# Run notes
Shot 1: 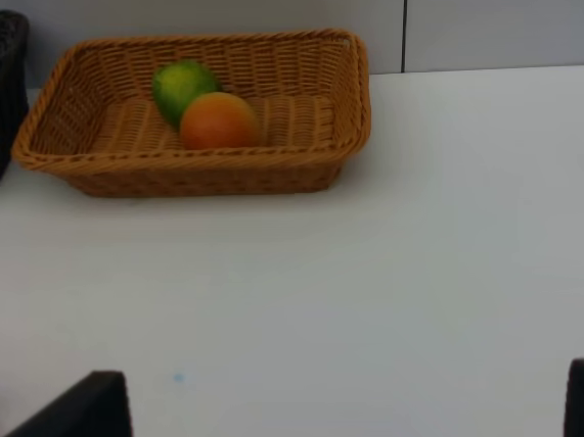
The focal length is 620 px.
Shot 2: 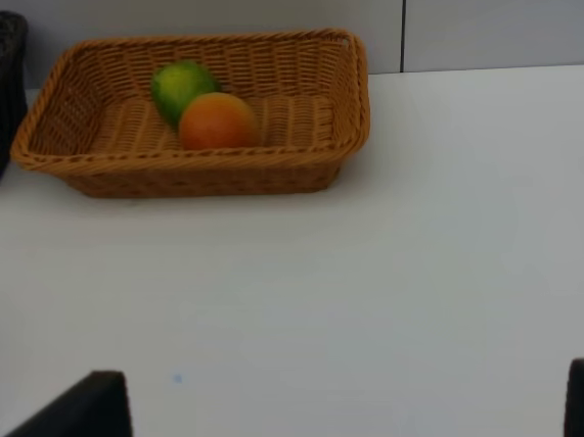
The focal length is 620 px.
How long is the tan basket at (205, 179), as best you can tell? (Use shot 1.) Estimated 0.29 m.
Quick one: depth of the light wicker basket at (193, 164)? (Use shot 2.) The camera is 0.49 m from the light wicker basket at (193, 164).
